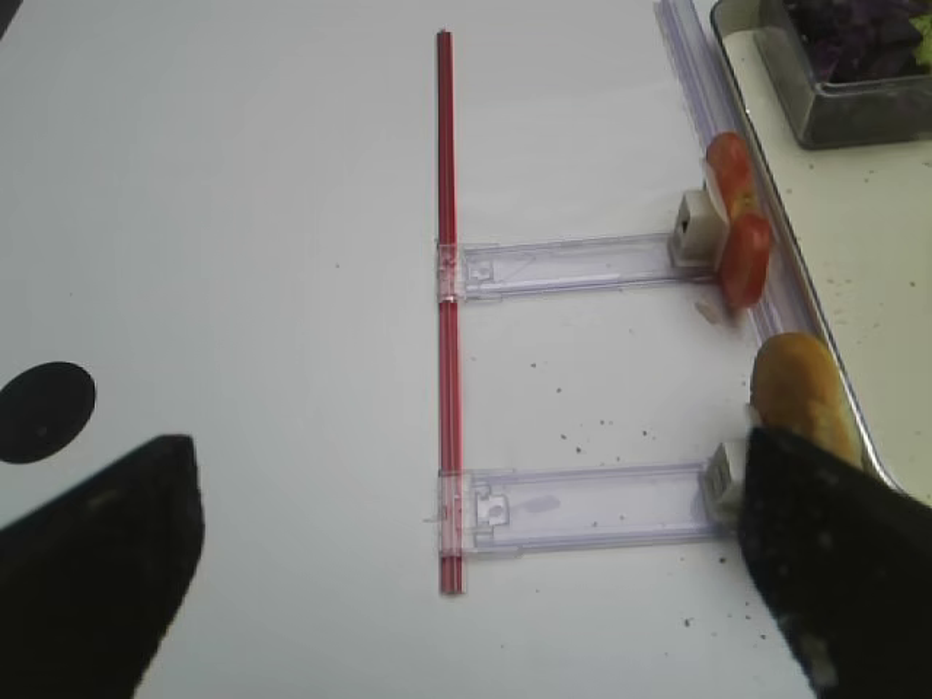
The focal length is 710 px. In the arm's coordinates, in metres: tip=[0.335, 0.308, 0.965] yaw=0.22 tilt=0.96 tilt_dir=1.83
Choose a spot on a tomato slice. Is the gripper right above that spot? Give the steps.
Tomato slice: at (746, 255)
Going straight down, the gripper lands at: (498, 663)
Gap right in the image ≈ 0.124 m
Gap up in the image ≈ 0.164 m
Image right, in the arm's axes = (cos(yaw), sin(yaw)) = (cos(0.22), sin(0.22)) = (0.976, 0.218)
Image up, in the arm's axes = (-sin(yaw), cos(yaw)) = (-0.218, 0.976)
Move = gap right · image right + gap up · image up = 0.124 · (0.976, 0.218) + 0.164 · (-0.218, 0.976) = (0.085, 0.187) m
Target = tip + move = (0.335, 0.308) + (0.085, 0.187) = (0.420, 0.495) m
Length of the move = √(0.085² + 0.187²) = 0.205 m
Lined up (within 0.02 m)? 0.205 ≥ 0.02, so no
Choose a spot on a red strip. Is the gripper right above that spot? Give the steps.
Red strip: at (452, 425)
Going straight down, the gripper lands at: (498, 663)
Gap right in the image ≈ -0.019 m
Gap up in the image ≈ 0.107 m
Image right, in the arm's axes = (cos(yaw), sin(yaw)) = (cos(0.22), sin(0.22)) = (0.976, 0.218)
Image up, in the arm's axes = (-sin(yaw), cos(yaw)) = (-0.218, 0.976)
Move = gap right · image right + gap up · image up = -0.019 · (0.976, 0.218) + 0.107 · (-0.218, 0.976) = (-0.042, 0.100) m
Target = tip + move = (0.335, 0.308) + (-0.042, 0.100) = (0.293, 0.408) m
Length of the move = √((-0.042)² + 0.100²) = 0.108 m
Lined up (within 0.02 m)? 0.108 ≥ 0.02, so no
